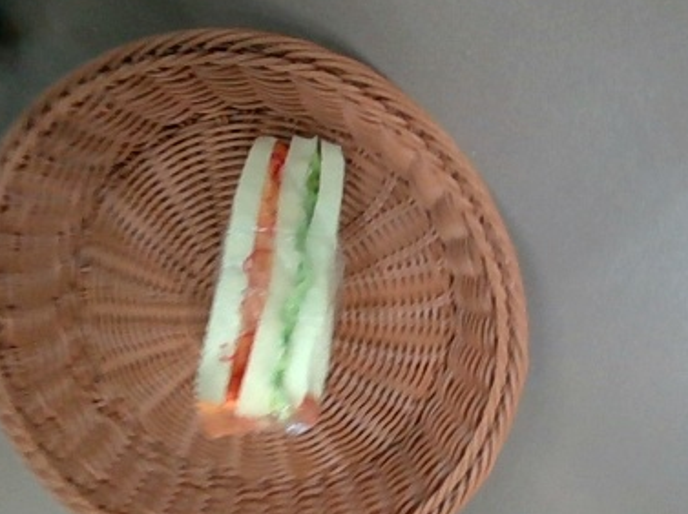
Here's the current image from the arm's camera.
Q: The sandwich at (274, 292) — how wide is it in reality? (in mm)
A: 51 millimetres.
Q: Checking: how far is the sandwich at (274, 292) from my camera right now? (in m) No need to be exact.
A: 0.30 metres.
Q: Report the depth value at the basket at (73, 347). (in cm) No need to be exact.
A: 40 centimetres.
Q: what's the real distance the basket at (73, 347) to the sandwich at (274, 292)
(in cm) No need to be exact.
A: 17 centimetres.
